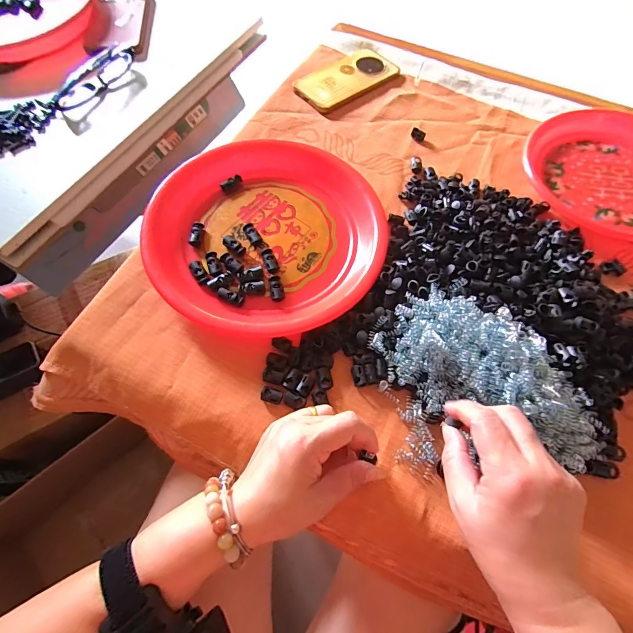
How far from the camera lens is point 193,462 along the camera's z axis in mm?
342

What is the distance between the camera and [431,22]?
2101mm

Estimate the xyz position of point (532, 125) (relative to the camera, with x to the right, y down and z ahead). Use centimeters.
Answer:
(31.4, -27.7, 50.5)

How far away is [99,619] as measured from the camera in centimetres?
21.1

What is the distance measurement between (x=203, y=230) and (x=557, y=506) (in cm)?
39.3

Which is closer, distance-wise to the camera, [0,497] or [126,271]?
[126,271]

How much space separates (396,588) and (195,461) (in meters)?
0.213

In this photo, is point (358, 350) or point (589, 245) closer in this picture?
point (358, 350)

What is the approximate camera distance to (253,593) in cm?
35.0

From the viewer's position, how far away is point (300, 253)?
0.392m

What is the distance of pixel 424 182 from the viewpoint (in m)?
0.444

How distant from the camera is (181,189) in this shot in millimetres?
396

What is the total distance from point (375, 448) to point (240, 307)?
188 millimetres

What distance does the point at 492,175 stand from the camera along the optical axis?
0.459 meters

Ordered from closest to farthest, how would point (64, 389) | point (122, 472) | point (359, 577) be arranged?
point (359, 577) → point (64, 389) → point (122, 472)

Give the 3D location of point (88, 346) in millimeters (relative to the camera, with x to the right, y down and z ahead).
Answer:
(-221, 29, 336)

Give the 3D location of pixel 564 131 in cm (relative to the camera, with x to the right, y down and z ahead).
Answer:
(33.4, -24.8, 46.8)

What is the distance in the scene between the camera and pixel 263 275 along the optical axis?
1.221 feet

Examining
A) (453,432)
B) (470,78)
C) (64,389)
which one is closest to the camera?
(453,432)

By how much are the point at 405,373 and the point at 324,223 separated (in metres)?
0.198

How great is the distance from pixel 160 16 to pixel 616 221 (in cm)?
71.4

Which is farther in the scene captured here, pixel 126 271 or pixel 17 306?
pixel 17 306

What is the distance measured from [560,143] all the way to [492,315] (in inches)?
13.32
